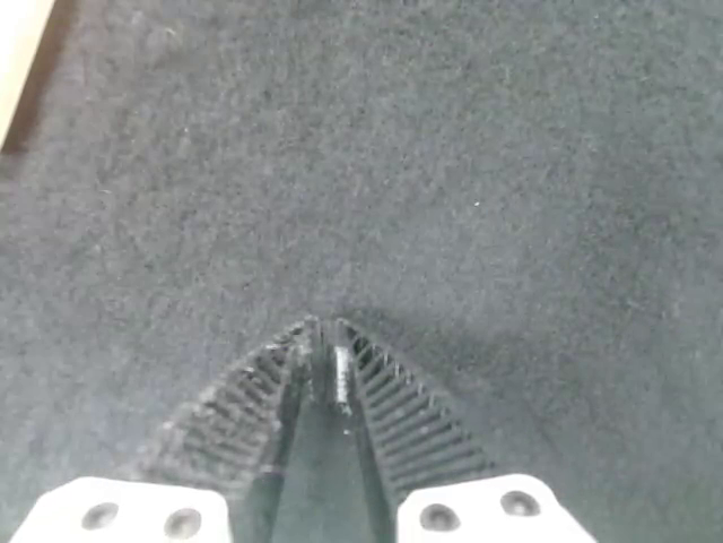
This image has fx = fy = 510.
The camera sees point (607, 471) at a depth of 143 mm.
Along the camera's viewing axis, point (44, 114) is 127 mm out.
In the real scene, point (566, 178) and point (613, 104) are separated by 27 mm, point to point.
